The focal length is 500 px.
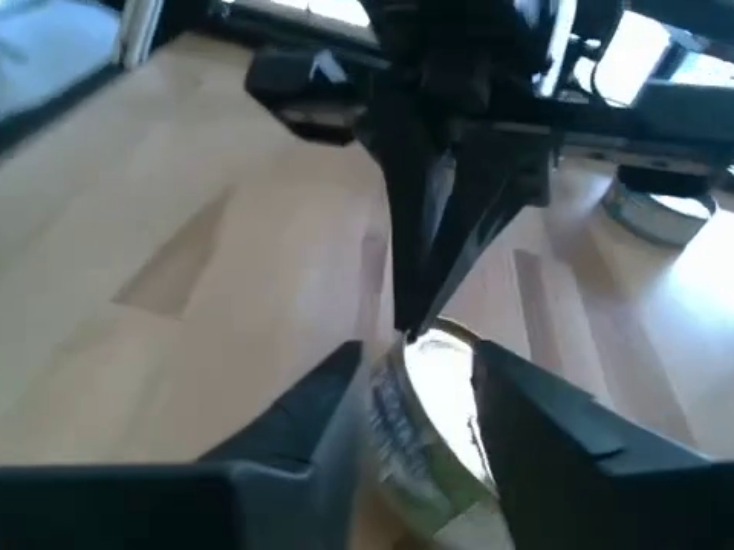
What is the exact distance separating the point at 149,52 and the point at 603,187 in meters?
0.426

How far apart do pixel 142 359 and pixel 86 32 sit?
361 millimetres

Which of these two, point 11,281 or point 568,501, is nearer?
point 568,501

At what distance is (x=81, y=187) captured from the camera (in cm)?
28.4

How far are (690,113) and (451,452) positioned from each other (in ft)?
0.412

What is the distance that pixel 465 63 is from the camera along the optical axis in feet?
0.562

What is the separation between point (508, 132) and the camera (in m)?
0.168

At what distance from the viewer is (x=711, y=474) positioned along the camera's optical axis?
3.9cm

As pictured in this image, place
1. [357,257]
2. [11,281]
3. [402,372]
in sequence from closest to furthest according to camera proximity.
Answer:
[402,372] → [11,281] → [357,257]

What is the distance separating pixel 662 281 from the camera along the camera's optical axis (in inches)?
14.25

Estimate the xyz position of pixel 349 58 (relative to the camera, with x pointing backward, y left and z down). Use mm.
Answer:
(-496, 17, -216)

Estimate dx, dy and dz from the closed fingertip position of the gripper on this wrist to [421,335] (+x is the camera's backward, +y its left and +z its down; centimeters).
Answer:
(-7.9, -0.7, 0.4)

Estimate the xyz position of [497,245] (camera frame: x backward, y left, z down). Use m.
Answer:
(-0.344, -0.091, -0.021)

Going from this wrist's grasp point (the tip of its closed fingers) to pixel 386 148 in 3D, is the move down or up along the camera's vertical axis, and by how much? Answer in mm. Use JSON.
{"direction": "up", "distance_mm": 66}

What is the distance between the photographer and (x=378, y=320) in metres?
0.263

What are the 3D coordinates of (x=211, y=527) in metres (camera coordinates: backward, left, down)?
(-0.036, 0.011, 0.018)

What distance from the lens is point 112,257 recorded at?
25.0cm

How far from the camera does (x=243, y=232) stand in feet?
0.946

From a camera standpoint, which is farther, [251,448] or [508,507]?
[508,507]

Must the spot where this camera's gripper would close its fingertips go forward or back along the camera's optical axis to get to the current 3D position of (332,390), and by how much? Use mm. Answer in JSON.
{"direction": "back", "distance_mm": 30}

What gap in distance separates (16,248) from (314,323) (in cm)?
14.7

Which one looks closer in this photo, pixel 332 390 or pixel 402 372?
pixel 332 390

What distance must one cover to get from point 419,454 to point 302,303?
0.384ft

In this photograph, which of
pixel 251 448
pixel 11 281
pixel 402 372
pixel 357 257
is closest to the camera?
pixel 251 448

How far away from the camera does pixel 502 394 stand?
0.084 meters

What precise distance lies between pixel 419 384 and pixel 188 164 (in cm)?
23.1

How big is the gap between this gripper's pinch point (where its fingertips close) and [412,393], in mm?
64
